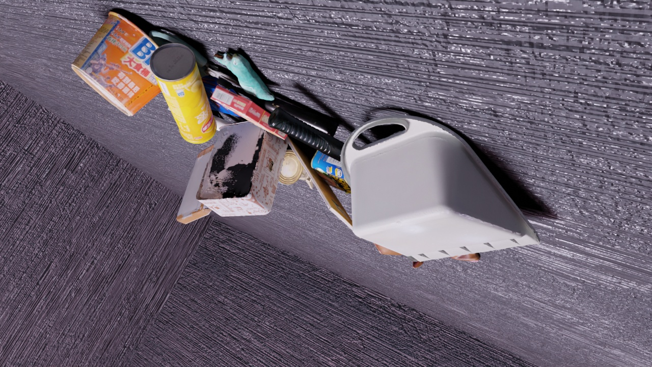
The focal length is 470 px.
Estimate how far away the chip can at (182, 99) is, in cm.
80.4
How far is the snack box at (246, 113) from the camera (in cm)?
80.0
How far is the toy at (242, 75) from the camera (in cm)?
71.3
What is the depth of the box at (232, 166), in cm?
95.1
